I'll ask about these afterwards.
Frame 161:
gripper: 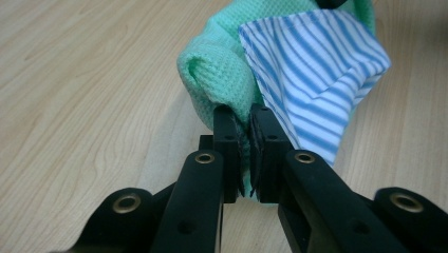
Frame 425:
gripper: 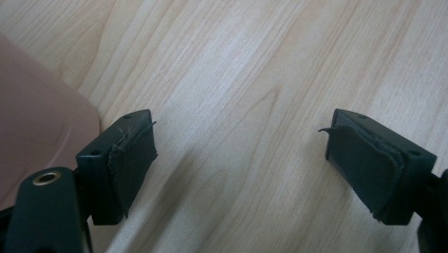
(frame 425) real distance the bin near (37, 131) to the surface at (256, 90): 0.095 m
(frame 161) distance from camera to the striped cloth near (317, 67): 0.135 m
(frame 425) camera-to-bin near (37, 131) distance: 0.085 m
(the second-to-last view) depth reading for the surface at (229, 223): 0.148 m
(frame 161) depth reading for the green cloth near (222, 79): 0.100 m
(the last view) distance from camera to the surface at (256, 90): 0.119 m
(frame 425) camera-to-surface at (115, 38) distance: 0.149 m
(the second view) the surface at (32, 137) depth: 0.084 m
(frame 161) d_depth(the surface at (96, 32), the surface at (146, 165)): 0.070 m
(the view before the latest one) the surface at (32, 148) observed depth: 0.179 m
